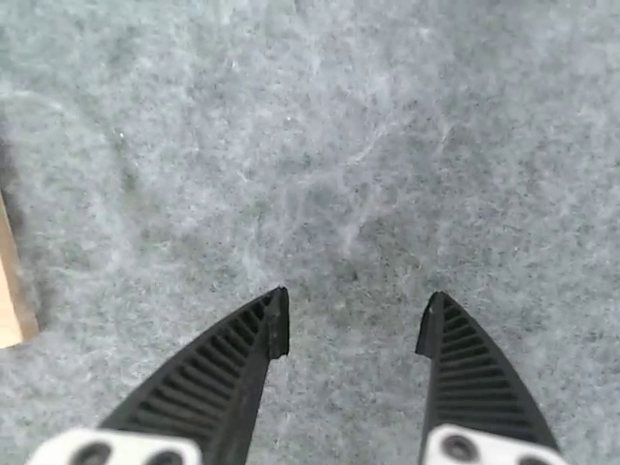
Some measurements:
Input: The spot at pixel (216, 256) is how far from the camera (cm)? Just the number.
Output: 15
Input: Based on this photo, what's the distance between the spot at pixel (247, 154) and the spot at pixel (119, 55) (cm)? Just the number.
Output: 5
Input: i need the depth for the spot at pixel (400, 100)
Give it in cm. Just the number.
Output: 15
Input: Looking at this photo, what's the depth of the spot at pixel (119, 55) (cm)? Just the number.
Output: 15
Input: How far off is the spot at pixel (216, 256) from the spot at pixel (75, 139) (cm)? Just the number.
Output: 6
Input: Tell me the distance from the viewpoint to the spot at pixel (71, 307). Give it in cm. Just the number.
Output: 15
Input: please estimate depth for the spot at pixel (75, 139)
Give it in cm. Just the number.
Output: 15
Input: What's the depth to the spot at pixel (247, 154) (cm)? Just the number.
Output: 15
